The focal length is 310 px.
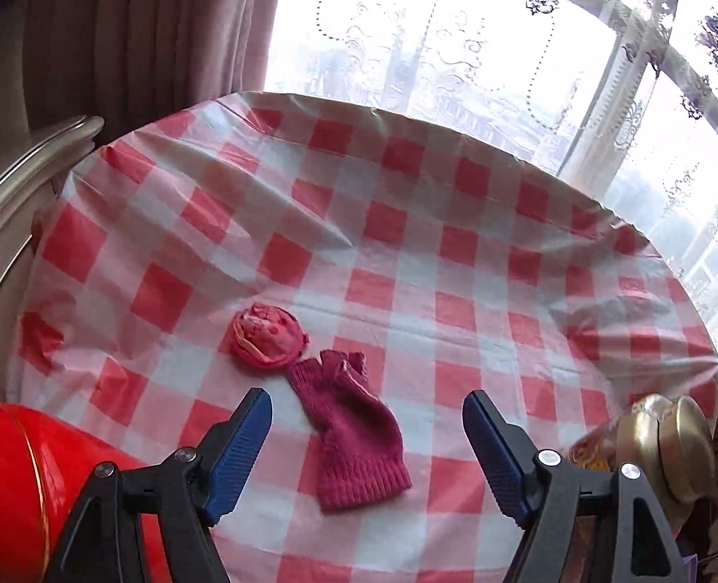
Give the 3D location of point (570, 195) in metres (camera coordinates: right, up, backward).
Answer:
(0.366, 0.173, -0.433)

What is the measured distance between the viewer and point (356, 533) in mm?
195

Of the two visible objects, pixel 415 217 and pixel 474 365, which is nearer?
pixel 474 365

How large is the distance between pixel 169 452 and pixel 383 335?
9.87 inches

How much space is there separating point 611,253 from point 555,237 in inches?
5.26

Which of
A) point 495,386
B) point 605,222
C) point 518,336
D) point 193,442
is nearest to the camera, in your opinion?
point 193,442

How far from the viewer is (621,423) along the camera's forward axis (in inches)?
6.92

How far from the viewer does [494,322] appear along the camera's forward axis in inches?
15.25

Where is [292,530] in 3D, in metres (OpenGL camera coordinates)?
(-0.054, -0.187, -0.188)

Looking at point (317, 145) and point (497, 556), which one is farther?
point (317, 145)

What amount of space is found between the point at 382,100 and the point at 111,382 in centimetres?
55.8

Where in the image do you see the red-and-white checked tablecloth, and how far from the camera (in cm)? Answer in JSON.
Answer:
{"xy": [422, 242], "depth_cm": 43.6}

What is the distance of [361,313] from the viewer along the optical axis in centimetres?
35.9

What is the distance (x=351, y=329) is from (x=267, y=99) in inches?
15.14

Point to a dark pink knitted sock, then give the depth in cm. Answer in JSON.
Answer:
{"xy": [353, 426], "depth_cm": 24.5}

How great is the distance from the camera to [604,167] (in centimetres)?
43.2

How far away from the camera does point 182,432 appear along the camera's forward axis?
22.4 cm

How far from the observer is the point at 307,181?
0.419m

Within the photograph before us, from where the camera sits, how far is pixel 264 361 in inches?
10.82
